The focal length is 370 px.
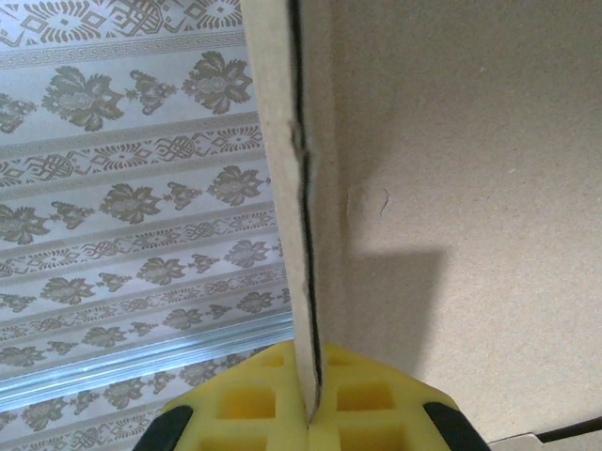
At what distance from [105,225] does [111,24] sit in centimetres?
25.0

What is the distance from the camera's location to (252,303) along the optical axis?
0.691 meters

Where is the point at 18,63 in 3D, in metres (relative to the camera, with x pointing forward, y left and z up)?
(0.326, 0.256, 0.145)

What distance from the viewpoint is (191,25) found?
34.1cm

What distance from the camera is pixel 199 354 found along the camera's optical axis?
70.5 centimetres

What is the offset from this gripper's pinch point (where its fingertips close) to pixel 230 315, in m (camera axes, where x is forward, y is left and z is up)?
(0.609, 0.140, -0.137)

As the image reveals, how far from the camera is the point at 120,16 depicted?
32.2 cm

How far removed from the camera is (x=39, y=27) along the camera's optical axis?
0.312m

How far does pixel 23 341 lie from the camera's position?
1.943 feet

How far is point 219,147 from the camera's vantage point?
0.442 meters

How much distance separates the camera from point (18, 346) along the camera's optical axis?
0.596 metres

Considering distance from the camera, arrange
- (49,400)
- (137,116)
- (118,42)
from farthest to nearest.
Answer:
(49,400) → (137,116) → (118,42)

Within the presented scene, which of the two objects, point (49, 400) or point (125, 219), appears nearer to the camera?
point (125, 219)

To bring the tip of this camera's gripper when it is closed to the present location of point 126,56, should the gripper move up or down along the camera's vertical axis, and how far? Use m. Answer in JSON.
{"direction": "up", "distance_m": 0.196}

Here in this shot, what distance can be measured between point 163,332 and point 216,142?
41.7 centimetres

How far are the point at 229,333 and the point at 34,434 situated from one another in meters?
0.359

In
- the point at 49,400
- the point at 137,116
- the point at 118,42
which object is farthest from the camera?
the point at 49,400

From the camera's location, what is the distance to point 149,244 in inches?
20.51

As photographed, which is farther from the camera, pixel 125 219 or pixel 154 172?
pixel 125 219

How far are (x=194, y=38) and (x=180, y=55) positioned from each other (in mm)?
22

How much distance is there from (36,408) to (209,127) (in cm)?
61.7

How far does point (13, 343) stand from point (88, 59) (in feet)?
1.660

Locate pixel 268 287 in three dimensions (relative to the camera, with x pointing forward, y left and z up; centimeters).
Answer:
(67.0, 6.4, -11.3)

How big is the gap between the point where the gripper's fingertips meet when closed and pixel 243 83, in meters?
0.360

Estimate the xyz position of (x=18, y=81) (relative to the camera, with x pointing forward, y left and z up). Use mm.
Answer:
(336, 264, 133)

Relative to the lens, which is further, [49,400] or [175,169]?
[49,400]
